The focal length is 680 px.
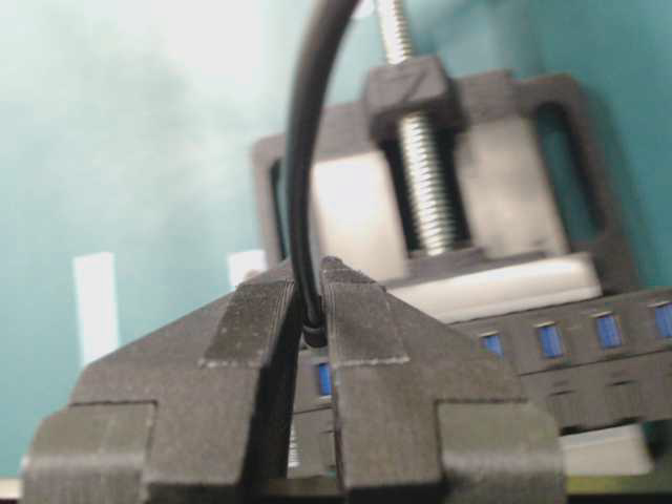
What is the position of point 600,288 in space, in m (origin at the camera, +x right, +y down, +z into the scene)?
(0.115, 0.011, 0.292)

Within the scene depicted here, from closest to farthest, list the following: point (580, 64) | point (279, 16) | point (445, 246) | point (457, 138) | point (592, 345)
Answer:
point (592, 345), point (445, 246), point (457, 138), point (580, 64), point (279, 16)

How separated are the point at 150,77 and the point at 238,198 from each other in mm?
89

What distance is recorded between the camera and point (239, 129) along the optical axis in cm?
35.0

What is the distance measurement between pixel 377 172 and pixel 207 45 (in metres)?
0.133

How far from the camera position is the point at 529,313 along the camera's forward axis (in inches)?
9.80

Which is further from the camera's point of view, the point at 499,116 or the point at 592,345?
the point at 499,116

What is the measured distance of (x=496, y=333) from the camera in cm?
24.8

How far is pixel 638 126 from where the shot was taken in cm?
31.9

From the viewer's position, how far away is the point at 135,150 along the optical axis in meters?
0.356

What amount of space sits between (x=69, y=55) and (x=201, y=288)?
15.9 cm

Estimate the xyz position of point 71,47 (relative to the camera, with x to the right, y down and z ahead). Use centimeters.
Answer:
(-14.5, -11.9, 38.0)

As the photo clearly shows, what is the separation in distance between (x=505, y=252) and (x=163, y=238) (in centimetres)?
16.6

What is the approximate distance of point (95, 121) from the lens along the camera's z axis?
36.5cm

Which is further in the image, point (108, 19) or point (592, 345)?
point (108, 19)

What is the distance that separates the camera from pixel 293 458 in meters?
0.246

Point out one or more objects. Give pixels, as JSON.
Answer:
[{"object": "cable", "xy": [306, 158]}]

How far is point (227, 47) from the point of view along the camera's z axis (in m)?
0.365
